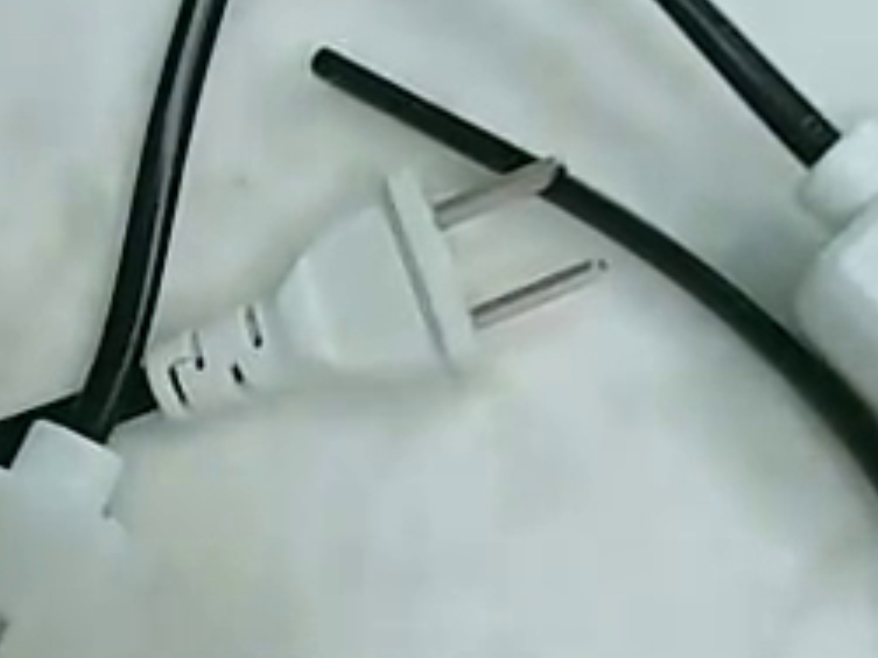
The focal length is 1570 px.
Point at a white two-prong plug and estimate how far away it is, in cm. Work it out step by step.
Position in the image: (379, 309)
Edge pixels: (324, 235), (421, 376)
Size in the image = √((421 − 324)² + (376 − 235)²) = 171 px
Real size ≈ 1.9 cm
Depth = focal length × real size ÷ size in the image = 1570 × 1.9 ÷ 171 = 17.4 cm
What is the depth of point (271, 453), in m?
0.18
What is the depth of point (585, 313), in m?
0.18
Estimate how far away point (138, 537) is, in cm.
18.4
